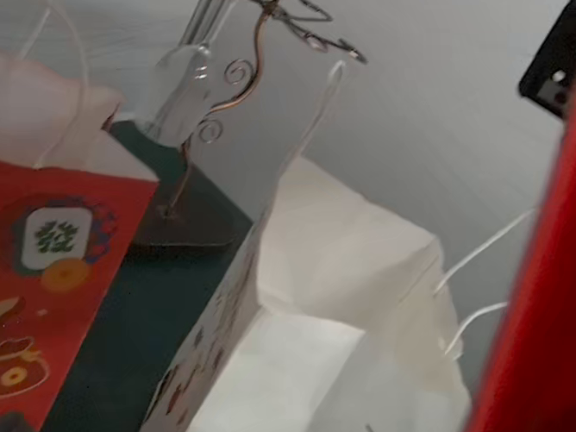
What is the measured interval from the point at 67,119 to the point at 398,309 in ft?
0.835

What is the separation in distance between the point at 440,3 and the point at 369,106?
0.175 m

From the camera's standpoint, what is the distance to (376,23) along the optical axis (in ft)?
2.738

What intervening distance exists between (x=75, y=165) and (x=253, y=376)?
0.471ft

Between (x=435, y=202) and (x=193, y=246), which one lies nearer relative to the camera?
(x=193, y=246)

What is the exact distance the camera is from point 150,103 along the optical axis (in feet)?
1.992

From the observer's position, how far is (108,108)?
38.1 cm

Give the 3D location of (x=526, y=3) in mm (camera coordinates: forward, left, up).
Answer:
(731, -318, 267)

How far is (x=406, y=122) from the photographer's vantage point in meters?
0.838

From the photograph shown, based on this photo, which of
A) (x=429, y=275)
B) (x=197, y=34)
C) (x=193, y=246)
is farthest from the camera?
(x=197, y=34)

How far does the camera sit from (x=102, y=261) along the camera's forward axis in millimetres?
365

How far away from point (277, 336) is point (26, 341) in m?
0.167

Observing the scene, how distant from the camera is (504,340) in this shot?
6.6 centimetres

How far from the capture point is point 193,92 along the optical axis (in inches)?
23.37

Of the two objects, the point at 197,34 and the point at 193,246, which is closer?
the point at 193,246

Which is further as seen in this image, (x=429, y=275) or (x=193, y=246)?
(x=193, y=246)

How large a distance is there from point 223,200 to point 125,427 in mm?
442

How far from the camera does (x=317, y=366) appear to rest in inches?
13.40

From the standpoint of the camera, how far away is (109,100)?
15.35 inches

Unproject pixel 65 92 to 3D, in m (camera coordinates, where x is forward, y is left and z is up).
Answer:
(0.382, 0.147, 0.079)

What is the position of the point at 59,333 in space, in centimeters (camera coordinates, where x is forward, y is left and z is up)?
(38.7, 14.4, -6.6)

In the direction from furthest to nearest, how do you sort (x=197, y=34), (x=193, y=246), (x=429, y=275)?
(x=197, y=34)
(x=193, y=246)
(x=429, y=275)

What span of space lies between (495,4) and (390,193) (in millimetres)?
293
